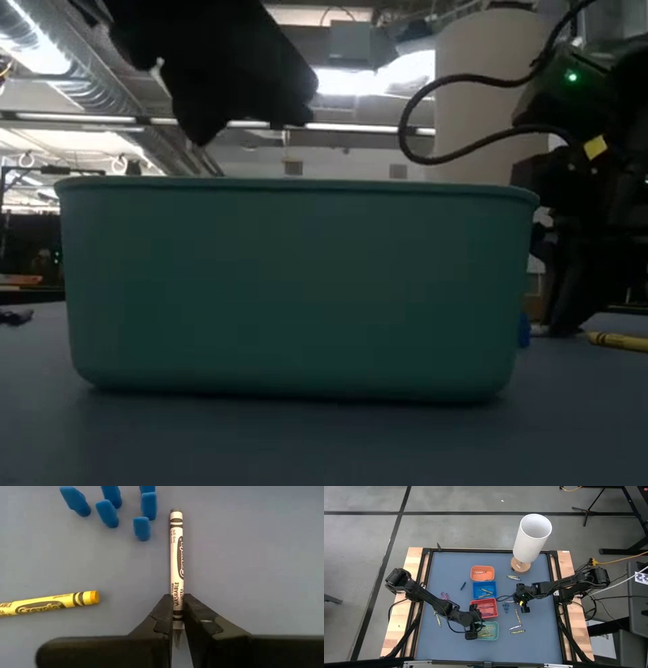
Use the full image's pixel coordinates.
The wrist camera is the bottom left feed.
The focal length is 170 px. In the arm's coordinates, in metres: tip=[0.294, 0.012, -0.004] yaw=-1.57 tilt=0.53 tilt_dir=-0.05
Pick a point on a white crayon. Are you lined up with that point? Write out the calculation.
White crayon: at (176, 569)
Spot straight below the gripper: (177, 604)
Gap right in the image ≈ -0.002 m
Gap up in the image ≈ 0.023 m
Image right, in the arm's axes = (cos(yaw), sin(yaw)) = (cos(-1.57), sin(-1.57)) = (0.001, -1.000)
Image up, in the arm's axes = (-sin(yaw), cos(yaw)) = (1.000, 0.001)
Move = gap right × image right + gap up × image up = -0.002 × (0.001, -1.000) + 0.023 × (1.000, 0.001) = (0.023, 0.002) m
New position = tip + move = (0.294, 0.012) + (0.023, 0.002) = (0.317, 0.014) m
Length of the move = √(0.023² + 0.002²) = 0.023 m
Lined up (within 0.02 m)? 0.023 ≥ 0.02, so no
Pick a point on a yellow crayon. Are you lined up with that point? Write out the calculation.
Yellow crayon: at (48, 603)
Spot straight below the gripper: (177, 604)
Gap right in the image ≈ -0.081 m
Gap up in the image ≈ 0.000 m
Image right, in the arm's axes = (cos(yaw), sin(yaw)) = (cos(-1.57), sin(-1.57)) = (0.001, -1.000)
Image up, in the arm's axes = (-sin(yaw), cos(yaw)) = (1.000, 0.001)
Move = gap right × image right + gap up × image up = -0.081 × (0.001, -1.000) + 0.000 × (1.000, 0.001) = (0.000, 0.081) m
New position = tip + move = (0.294, 0.012) + (0.000, 0.081) = (0.294, 0.093) m
Length of the move = √(0.000² + 0.081²) = 0.081 m
Lined up (within 0.02 m)? 0.081 ≥ 0.02, so no
